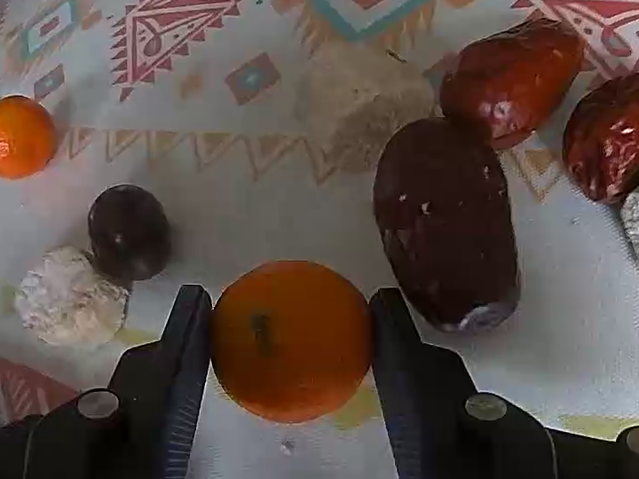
The true width of the dark fruit at [127, 227] is 23mm.
